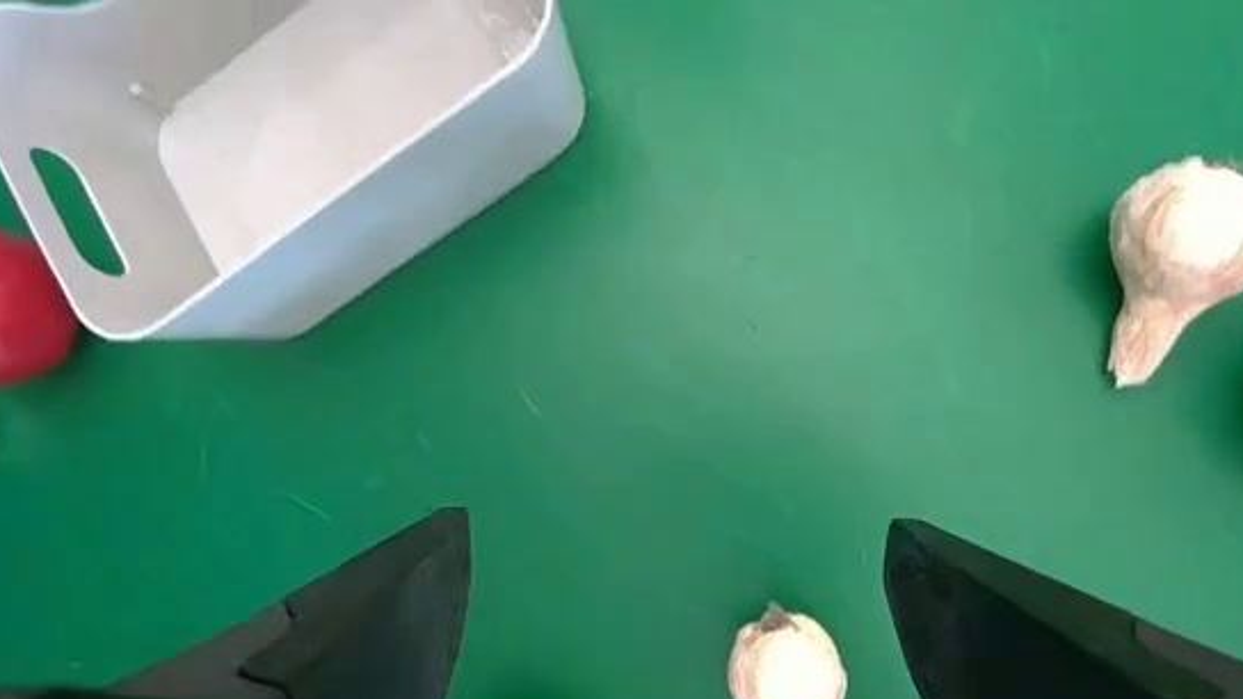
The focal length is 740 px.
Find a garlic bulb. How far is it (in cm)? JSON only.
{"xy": [1196, 215], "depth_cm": 22.1}
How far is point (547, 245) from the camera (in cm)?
30.3
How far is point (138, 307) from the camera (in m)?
0.27
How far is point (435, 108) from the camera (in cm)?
31.3
